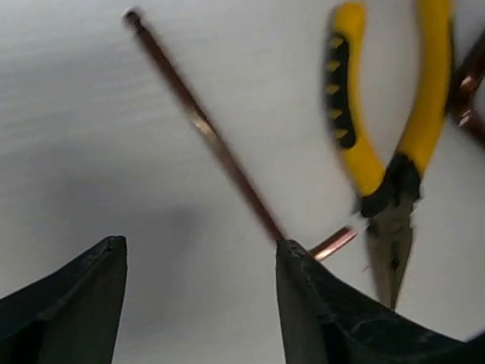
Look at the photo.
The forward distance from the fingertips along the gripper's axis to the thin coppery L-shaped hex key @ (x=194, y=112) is 6.7 centimeters.
